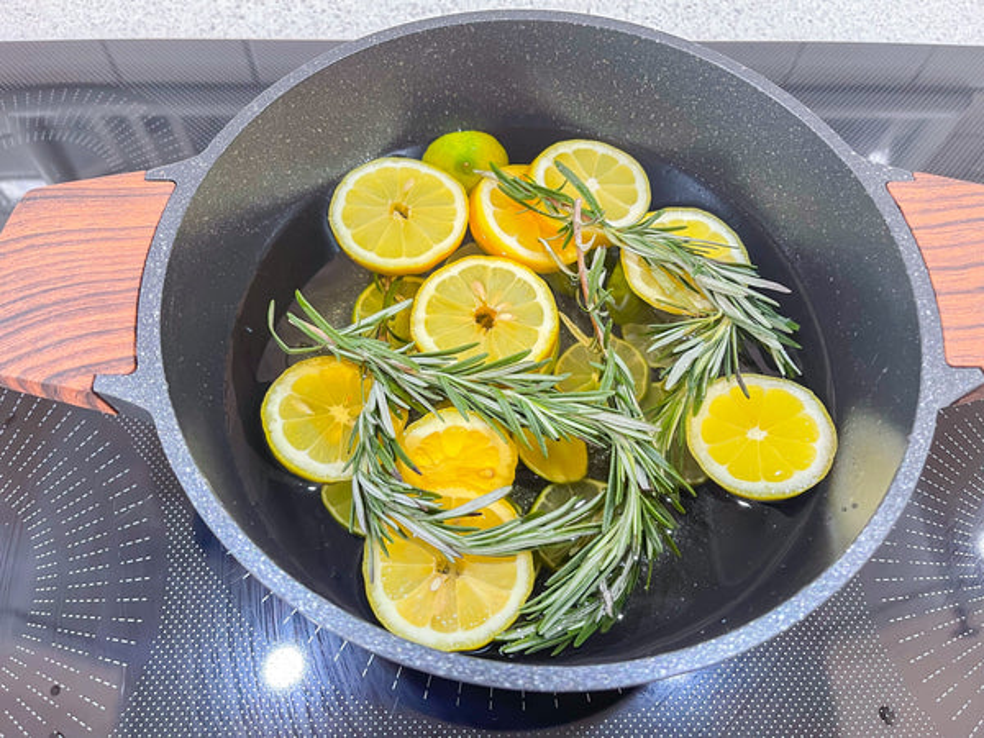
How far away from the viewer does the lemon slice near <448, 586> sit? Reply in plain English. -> From the viewpoint of this photo, the lemon slice near <448, 586> is 376 mm away.
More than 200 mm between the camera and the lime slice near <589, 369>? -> yes
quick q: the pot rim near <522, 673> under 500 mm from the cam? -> yes
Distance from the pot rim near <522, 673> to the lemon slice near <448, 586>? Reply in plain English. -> Going straight from the lemon slice near <448, 586> to the pot rim near <522, 673> covers 54 mm.
